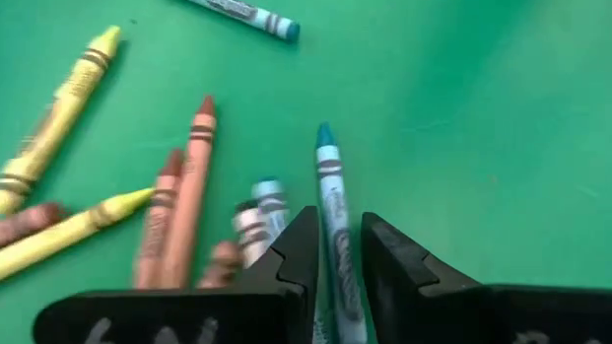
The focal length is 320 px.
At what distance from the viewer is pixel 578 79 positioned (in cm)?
14.4

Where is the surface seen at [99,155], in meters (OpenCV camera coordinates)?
(-0.085, -0.007, 0.131)

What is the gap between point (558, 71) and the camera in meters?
0.146

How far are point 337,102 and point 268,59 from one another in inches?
1.55

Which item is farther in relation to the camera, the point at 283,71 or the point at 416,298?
the point at 283,71

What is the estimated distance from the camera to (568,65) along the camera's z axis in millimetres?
147

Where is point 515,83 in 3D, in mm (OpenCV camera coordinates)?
(96, -41, 144)

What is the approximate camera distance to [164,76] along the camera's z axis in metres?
0.146

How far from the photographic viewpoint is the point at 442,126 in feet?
0.442

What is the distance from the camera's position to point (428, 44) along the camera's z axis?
15.3 cm

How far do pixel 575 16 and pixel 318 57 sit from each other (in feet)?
0.436

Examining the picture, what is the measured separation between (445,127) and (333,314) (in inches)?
3.46

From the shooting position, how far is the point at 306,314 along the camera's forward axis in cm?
6.3

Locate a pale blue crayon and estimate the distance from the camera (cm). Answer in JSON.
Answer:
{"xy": [271, 202], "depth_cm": 11.1}

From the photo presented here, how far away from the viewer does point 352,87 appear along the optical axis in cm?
14.3

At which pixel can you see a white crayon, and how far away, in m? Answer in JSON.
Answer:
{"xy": [250, 230], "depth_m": 0.107}

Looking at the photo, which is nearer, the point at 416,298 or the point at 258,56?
the point at 416,298

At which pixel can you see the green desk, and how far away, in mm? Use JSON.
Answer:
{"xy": [463, 121], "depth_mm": 136}

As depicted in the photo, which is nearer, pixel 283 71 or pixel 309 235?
pixel 309 235

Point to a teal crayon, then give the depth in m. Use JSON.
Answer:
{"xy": [240, 13], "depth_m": 0.146}

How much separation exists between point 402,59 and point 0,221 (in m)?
0.172
